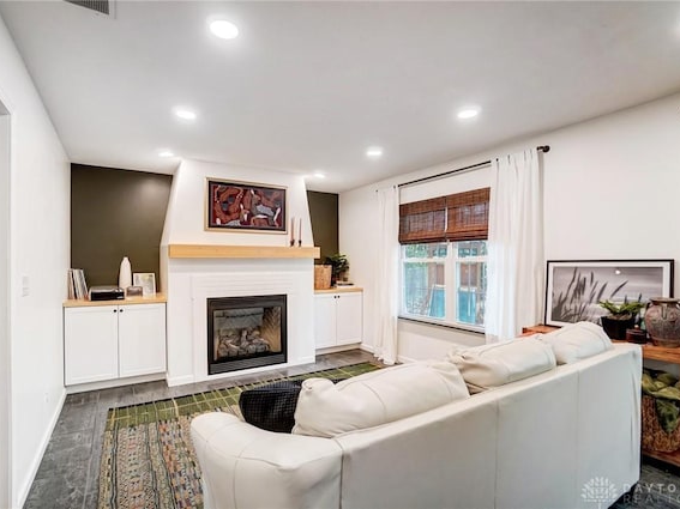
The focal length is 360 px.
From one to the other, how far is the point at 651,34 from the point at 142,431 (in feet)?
13.2

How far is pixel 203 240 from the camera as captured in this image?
4.03 metres

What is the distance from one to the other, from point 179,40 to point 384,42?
1022mm

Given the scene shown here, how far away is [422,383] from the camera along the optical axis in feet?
4.23

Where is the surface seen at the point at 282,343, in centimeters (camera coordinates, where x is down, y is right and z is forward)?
(109, -71, 445)

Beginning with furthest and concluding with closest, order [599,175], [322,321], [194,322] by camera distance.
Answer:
[322,321] → [194,322] → [599,175]

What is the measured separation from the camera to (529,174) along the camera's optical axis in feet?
10.6

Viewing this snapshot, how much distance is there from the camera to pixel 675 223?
2.46 metres

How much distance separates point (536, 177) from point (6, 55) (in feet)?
11.9

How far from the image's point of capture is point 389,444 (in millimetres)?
1054

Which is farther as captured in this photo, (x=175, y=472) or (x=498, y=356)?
(x=175, y=472)

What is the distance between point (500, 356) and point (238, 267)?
3244 mm

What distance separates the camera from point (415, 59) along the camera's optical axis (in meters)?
1.99

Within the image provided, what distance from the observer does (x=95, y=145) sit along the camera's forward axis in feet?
11.1

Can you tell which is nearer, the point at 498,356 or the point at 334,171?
the point at 498,356

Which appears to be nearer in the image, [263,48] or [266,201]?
[263,48]

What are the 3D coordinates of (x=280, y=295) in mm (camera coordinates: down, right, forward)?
(501, -740, 4439)

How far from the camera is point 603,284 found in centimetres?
281

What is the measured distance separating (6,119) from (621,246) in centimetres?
387

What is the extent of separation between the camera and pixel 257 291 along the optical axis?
427 centimetres

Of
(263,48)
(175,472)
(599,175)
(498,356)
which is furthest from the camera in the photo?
(599,175)

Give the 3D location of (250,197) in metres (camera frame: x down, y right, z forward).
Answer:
(-0.69, -1.08, 4.32)

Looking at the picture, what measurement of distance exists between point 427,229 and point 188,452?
322 cm
